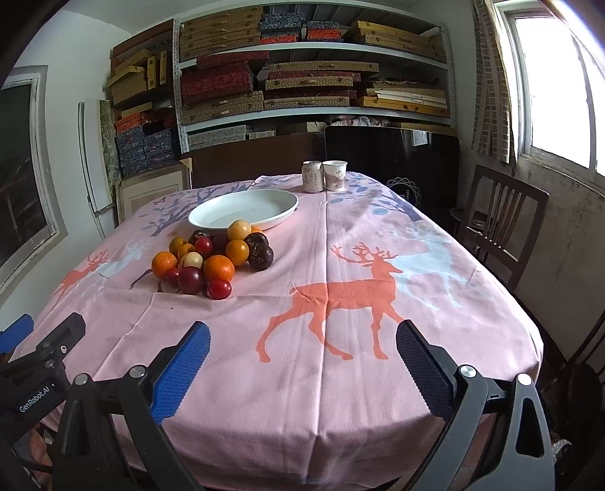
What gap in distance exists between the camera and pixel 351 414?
15.1 centimetres

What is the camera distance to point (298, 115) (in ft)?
4.224

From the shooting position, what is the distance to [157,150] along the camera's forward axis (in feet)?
4.263

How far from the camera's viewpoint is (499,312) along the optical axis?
0.695ft

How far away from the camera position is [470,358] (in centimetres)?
17.3

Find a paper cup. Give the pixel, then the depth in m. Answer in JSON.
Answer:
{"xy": [335, 175], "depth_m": 0.642}

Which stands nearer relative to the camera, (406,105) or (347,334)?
(347,334)

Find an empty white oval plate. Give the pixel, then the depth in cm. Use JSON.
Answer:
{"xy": [244, 210], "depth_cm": 57.1}

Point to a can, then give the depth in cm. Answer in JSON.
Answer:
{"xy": [312, 176], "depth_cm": 64.8}

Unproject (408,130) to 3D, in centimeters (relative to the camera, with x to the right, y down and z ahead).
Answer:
(66.2, -80.4, 121.2)

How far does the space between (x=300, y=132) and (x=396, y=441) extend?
1515mm

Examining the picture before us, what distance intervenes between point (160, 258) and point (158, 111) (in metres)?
1.891

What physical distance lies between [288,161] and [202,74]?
812 mm

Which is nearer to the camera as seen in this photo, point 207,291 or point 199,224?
point 207,291

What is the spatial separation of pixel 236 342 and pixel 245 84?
1394mm

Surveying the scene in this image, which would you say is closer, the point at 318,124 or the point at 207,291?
the point at 207,291

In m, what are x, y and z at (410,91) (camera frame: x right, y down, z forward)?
(0.729, -1.136, 1.174)

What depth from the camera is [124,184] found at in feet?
4.082

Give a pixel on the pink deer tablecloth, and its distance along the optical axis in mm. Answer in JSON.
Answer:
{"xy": [340, 264], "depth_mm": 346}

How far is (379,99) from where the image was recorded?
116.5 centimetres

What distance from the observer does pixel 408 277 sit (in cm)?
30.2
